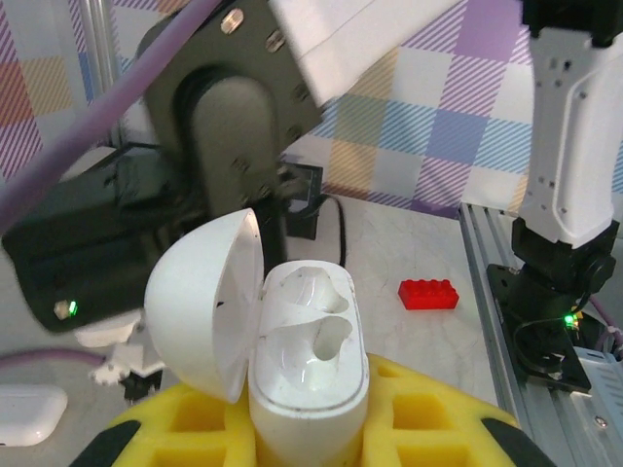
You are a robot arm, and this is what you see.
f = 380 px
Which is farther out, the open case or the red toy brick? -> the red toy brick
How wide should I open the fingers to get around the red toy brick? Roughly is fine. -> 0.04 meters
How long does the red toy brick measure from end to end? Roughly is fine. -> 0.07 meters
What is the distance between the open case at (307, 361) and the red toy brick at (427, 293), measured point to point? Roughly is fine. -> 0.42 meters
